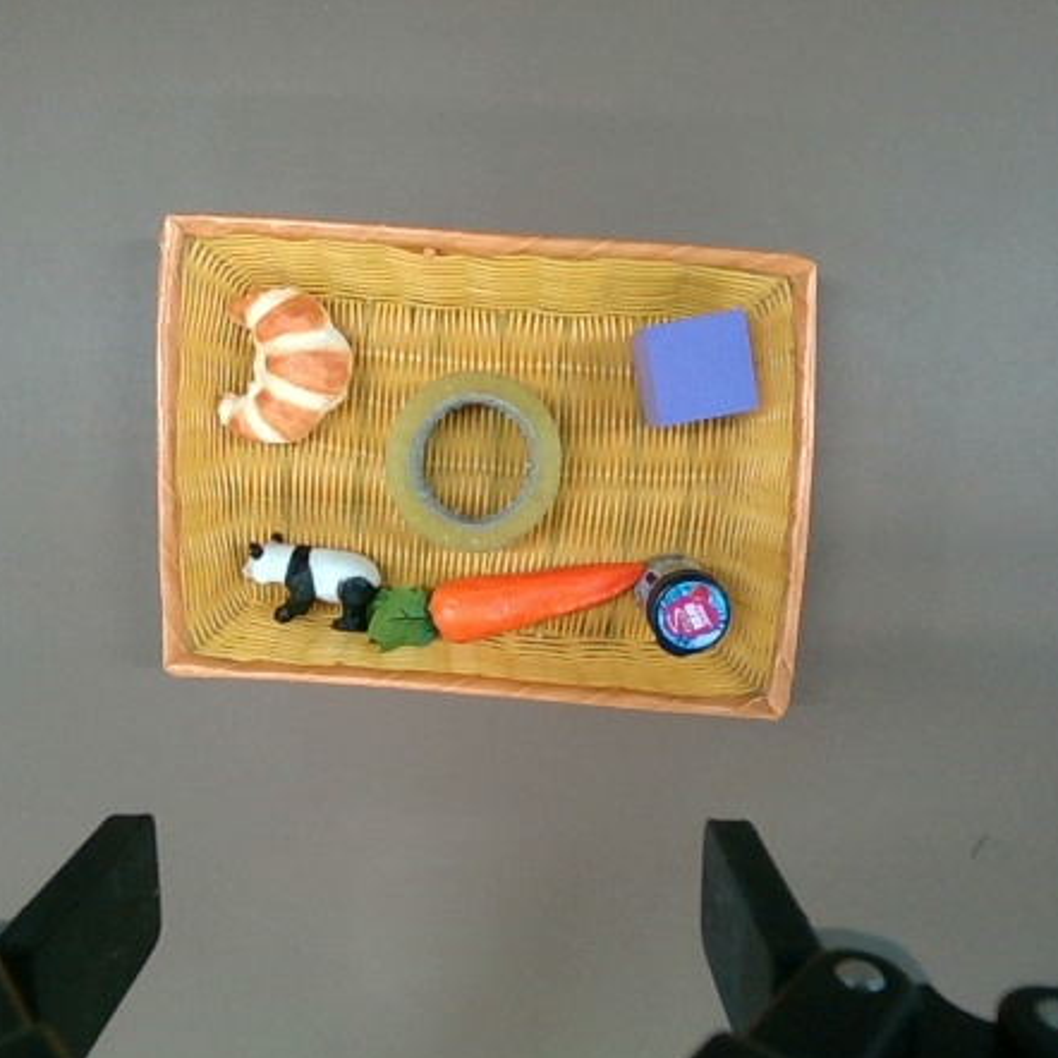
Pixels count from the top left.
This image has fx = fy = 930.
Question: Tell me which is wider in reality: the basket located at (542, 312) or the tape.
Answer: the basket

Question: Find the tape in the image. Is the croissant to the right or left of it?
Answer: left

Question: Pretend the robot grabs the basket located at (542, 312) and brings it to the panda toy. Does the gripper carry it left or right in the frame?
Answer: left

